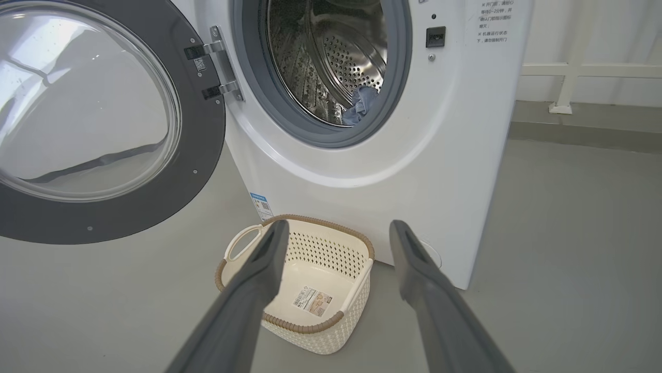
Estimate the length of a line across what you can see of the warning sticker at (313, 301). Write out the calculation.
Real span ≈ 6.8 cm
Edges: (298, 295), (327, 307)
Span in the image = sqrt((327 - 298)^2 + (307 - 295)^2) = 31 px
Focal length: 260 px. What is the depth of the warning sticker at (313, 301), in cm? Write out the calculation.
Distance = focal length * real span / span in the image = 260 * 6.8 / 31 = 57.0 cm
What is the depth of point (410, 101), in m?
0.34
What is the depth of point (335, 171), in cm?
49.2
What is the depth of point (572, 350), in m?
0.37
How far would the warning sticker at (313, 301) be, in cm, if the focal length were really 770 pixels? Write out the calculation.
Distance = focal length * real span / span in the image = 770 * 6.8 / 31 = 168.9 cm
